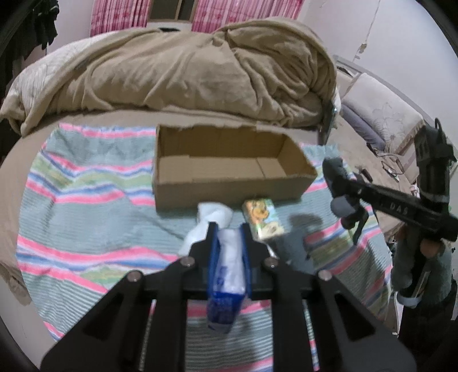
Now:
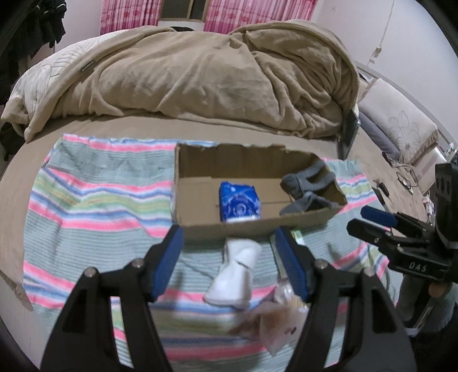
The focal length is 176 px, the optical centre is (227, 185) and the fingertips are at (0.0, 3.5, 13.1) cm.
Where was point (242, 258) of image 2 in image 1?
[211, 218]
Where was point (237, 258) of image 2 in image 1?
[207, 218]
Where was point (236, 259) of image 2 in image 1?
[206, 219]
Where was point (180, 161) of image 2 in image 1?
[160, 141]
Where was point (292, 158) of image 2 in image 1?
[264, 139]
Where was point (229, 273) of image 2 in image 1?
[199, 230]
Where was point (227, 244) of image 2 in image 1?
[198, 207]
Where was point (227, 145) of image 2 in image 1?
[201, 126]
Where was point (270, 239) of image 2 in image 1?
[242, 207]
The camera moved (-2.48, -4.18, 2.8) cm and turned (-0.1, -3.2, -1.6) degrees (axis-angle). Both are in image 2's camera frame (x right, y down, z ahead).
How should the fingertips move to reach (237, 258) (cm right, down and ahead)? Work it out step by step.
In image 1: (207, 218)
Lens distortion: too large to triangulate
Depth ≈ 18.6 cm
Right of the camera ≈ 1.1 cm
Down from the camera ≈ 8.3 cm
From the fingertips = (right, down, depth) - fingertips = (1.1, 8.3, 18.6) - (0.0, 3.5, 13.1) = (1.1, 4.8, 5.5) cm
Between the fingers? no
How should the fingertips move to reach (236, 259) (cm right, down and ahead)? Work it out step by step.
In image 1: (206, 219)
Lens distortion: too large to triangulate
Depth ≈ 18.5 cm
Right of the camera ≈ 1.0 cm
Down from the camera ≈ 8.4 cm
From the fingertips = (right, down, depth) - fingertips = (1.0, 8.4, 18.5) - (0.0, 3.5, 13.1) = (1.0, 4.9, 5.4) cm
Between the fingers? no
